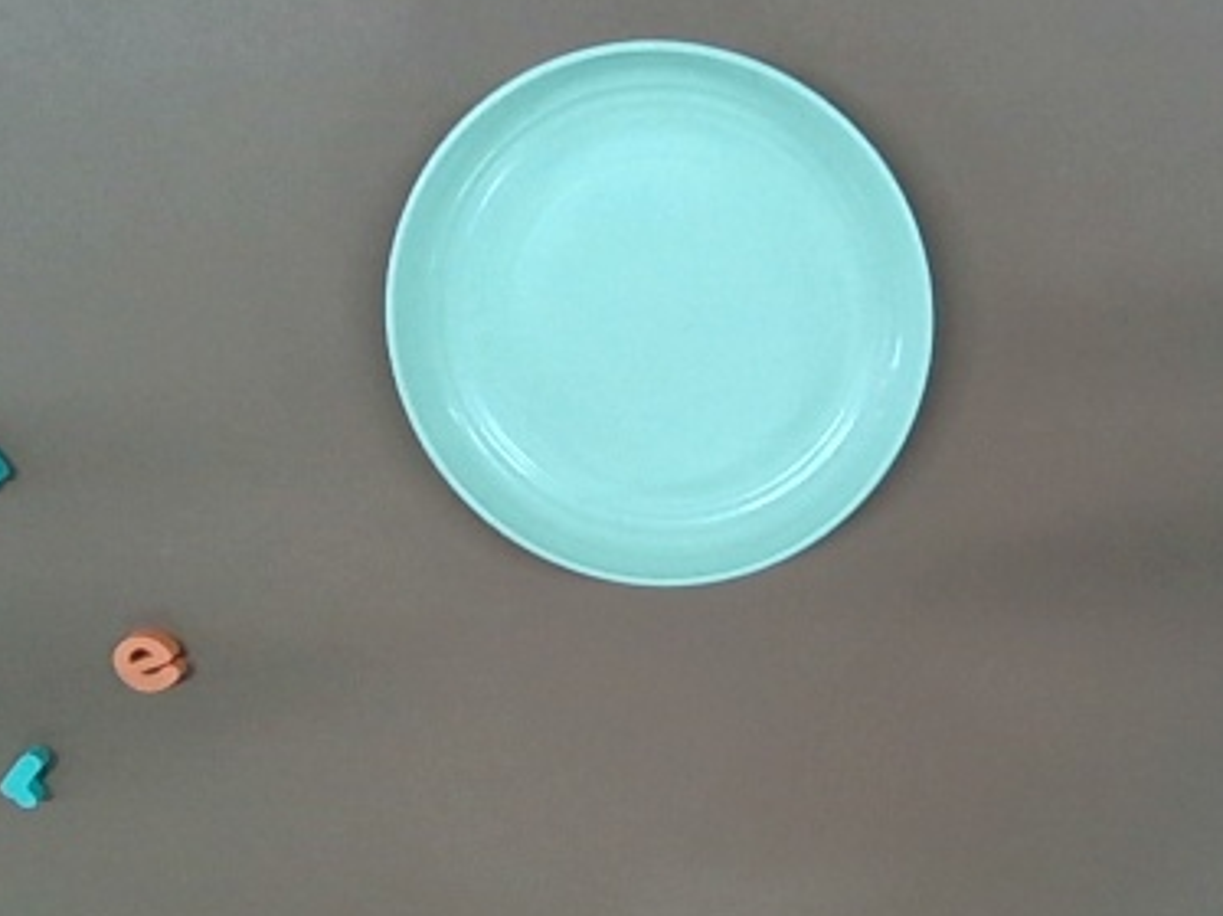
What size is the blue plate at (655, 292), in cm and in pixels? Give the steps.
Actual size ≈ 19.7 cm
Edge pixels: (387, 314), (930, 314)
Size in the image = 930 − 387 = 543 px
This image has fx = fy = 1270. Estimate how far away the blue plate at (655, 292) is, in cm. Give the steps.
Depth = focal length × actual size ÷ size in the image = 1270 × 19.7 ÷ 543 = 46.1 cm
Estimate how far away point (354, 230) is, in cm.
46.9
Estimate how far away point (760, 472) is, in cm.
50.0
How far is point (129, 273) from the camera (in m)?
0.473
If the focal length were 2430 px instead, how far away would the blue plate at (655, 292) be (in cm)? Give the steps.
Depth = focal length × actual size ÷ size in the image = 2430 × 19.7 ÷ 543 = 88.2 cm
